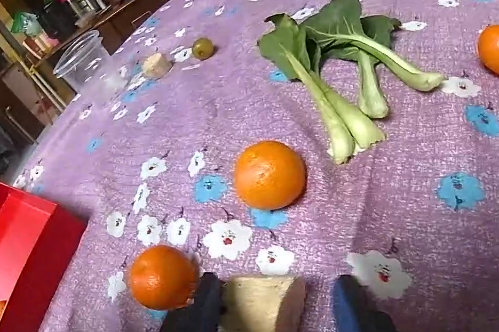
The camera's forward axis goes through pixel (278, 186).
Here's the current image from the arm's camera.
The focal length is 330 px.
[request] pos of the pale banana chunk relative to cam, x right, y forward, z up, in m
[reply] (-0.004, 0.113, -0.042)
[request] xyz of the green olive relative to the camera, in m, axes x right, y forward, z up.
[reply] (-0.073, 0.311, 0.155)
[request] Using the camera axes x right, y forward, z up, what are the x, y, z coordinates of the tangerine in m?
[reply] (-0.002, 0.153, 0.010)
